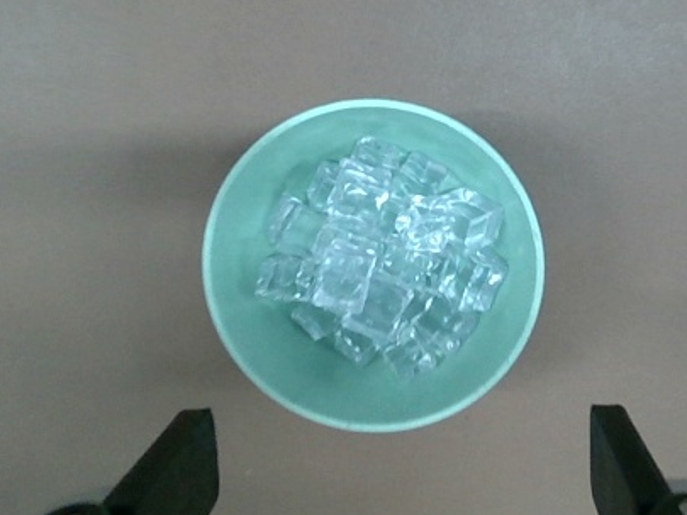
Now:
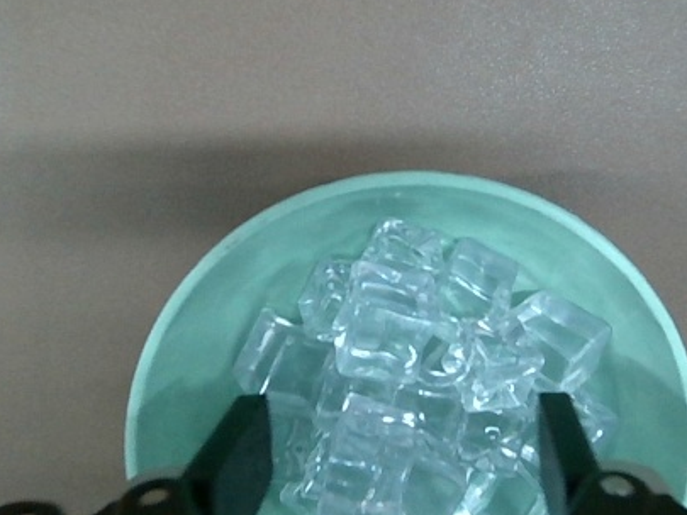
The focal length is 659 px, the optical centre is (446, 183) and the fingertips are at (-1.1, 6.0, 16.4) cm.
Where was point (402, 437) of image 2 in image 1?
[366, 268]
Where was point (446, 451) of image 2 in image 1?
[393, 275]
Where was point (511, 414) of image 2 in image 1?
[434, 255]
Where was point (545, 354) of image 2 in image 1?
[456, 218]
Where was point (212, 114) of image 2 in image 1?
[252, 67]
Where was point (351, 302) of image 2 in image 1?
[339, 183]
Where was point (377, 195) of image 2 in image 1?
[358, 117]
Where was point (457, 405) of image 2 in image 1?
[402, 249]
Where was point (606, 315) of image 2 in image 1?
[501, 202]
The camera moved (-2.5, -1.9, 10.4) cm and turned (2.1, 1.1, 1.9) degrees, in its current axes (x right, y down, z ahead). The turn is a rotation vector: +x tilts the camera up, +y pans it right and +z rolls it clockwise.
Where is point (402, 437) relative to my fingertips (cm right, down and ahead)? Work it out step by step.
In image 1: (366, 268)
Lens distortion: small
Corrected for the turn = (366, 268) rotated by (-2.1, -1.1, -1.9) degrees = (356, 296)
Parallax in y = 296 − 437 = -141 px
Pixels from centre = 296 − 183 = 113 px
Depth = (focal length × move down − pixels from centre × move ahead) ÷ parallax = (659 × (-1.9) − 113 × 10.4) ÷ (-141) = (-1252.1 − 1175.2) ÷ (-141) = -2427.3 ÷ (-141) = 17.2 cm
Right of the camera = (x − centre x) × depth ÷ focal length = (402 − 446) × 17.2 ÷ 659 = -1.1 cm
Down from the camera = (y − centre y) × depth ÷ focal length = (437 − 183) × 17.2 ÷ 659 = 6.6 cm
Offset = (right, down, depth) − fingertips = (-1.1, 6.6, 17.2) − (-1.1, 6.0, 16.4) = (0.0, 0.6, 0.8) cm
Between the fingers? maybe
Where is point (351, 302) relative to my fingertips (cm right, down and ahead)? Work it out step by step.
In image 1: (339, 183)
Lens distortion: small
Corrected for the turn = (339, 183) rotated by (-2.1, -1.1, -1.9) degrees = (326, 211)
Parallax in y = 211 − 302 = -91 px
Pixels from centre = 211 − 183 = 28 px
Depth = (focal length × move down − pixels from centre × move ahead) ÷ parallax = (659 × (-1.9) − 28 × 10.4) ÷ (-91) = (-1252.1 − 291.2) ÷ (-91) = -1543.3 ÷ (-91) = 17.0 cm
Right of the camera = (x − centre x) × depth ÷ focal length = (351 − 446) × 17.0 ÷ 659 = -2.5 cm
Down from the camera = (y − centre y) × depth ÷ focal length = (302 − 183) × 17.0 ÷ 659 = 3.1 cm
Offset = (right, down, depth) − fingertips = (-2.5, 3.1, 17.0) − (-1.1, 6.0, 16.4) = (-1.4, -2.9, 0.6) cm
Between the fingers? no
